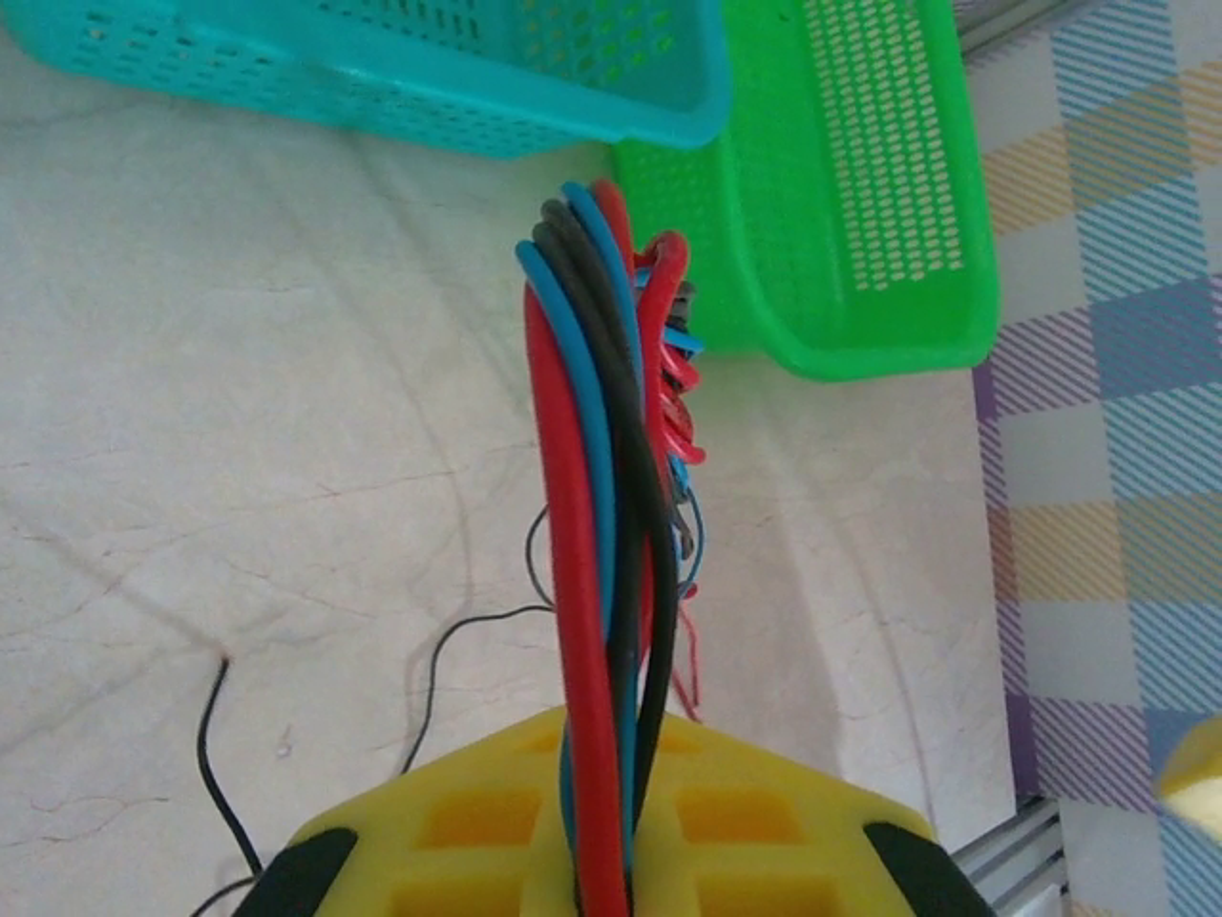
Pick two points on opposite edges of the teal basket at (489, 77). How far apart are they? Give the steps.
Actual size ≈ 22.3 cm
Edge pixels: (102, 78), (728, 78)
Size in the image = 728 − 102 = 626 px
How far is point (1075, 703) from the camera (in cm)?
66.1
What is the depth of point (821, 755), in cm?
46.0
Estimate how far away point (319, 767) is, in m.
0.27
